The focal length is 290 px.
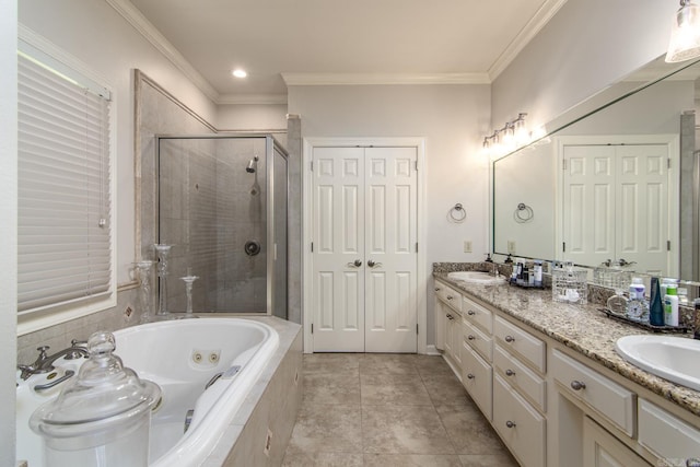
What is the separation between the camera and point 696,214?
1.13m

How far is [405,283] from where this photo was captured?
2.89 meters

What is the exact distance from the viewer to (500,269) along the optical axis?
2598 mm

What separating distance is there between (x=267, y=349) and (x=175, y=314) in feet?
3.63

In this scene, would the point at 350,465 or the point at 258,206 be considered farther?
the point at 258,206

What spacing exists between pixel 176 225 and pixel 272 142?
1.05m

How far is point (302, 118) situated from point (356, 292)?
1832mm

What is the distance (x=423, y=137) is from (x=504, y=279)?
153 cm

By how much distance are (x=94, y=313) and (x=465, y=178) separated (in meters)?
3.08

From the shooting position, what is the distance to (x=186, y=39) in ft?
7.54

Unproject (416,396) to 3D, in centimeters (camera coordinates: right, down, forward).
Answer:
(49, 122, 213)

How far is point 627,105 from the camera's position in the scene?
4.66ft

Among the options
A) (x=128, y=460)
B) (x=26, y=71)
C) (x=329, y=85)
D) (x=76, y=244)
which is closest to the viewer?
(x=128, y=460)

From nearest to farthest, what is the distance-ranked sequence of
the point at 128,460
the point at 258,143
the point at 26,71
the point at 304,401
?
the point at 128,460
the point at 26,71
the point at 304,401
the point at 258,143

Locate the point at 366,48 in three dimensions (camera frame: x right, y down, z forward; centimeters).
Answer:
(14, -157, 242)

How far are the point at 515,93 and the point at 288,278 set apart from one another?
2651mm

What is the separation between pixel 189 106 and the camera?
8.88 feet

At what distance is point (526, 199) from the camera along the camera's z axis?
7.49ft

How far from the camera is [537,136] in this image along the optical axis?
215cm

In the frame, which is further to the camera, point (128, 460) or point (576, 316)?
point (576, 316)

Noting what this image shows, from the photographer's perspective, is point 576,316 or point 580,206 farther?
point 580,206

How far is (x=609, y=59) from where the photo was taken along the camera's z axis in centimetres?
155

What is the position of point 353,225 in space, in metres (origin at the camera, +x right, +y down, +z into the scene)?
(0.04, -0.08, 2.89)
